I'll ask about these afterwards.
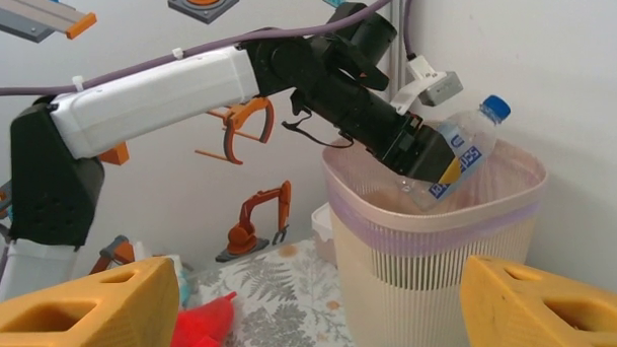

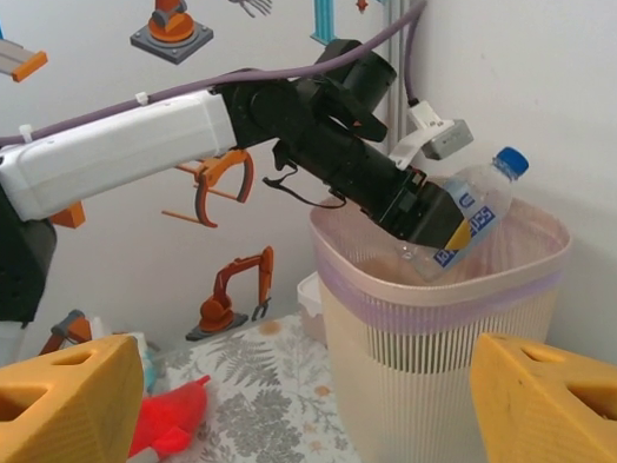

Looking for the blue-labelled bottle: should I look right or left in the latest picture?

Right.

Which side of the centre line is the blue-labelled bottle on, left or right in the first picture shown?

Right.

